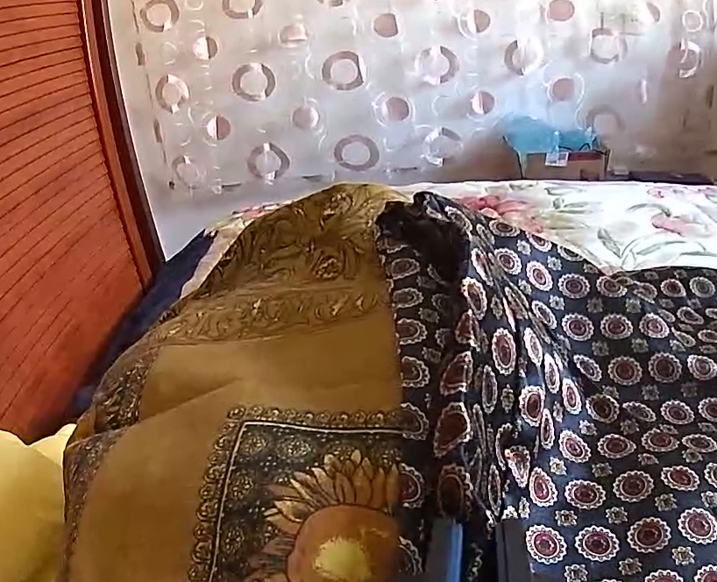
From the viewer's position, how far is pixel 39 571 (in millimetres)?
299

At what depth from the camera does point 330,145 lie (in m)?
1.987

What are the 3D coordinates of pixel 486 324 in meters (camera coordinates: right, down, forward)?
(0.045, 0.012, 0.188)

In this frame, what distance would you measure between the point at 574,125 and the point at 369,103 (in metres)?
0.754

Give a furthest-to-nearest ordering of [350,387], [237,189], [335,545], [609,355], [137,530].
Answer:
1. [237,189]
2. [609,355]
3. [350,387]
4. [137,530]
5. [335,545]

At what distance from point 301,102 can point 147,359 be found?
6.028ft

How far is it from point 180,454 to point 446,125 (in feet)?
6.279

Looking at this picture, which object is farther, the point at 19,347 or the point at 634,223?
the point at 634,223

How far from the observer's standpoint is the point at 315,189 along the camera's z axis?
6.780ft

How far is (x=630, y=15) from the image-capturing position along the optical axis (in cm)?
163.4

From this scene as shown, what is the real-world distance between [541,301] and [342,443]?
0.140 meters

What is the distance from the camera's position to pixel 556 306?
256 millimetres

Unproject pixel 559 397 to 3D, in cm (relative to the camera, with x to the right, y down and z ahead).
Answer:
(8.2, 4.3, 20.8)

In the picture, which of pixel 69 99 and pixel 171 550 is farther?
pixel 69 99

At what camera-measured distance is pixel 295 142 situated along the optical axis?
1993 mm

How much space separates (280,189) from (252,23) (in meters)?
0.663

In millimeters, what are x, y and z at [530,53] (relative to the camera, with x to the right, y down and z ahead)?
(566, -890, 1780)

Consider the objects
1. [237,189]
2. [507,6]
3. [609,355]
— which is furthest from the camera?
[237,189]

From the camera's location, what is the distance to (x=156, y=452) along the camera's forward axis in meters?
0.173

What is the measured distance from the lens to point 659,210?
3.702ft

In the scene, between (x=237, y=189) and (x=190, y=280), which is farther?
(x=237, y=189)

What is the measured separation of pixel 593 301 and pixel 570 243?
32.17 inches

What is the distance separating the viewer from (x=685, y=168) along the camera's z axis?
1853 millimetres
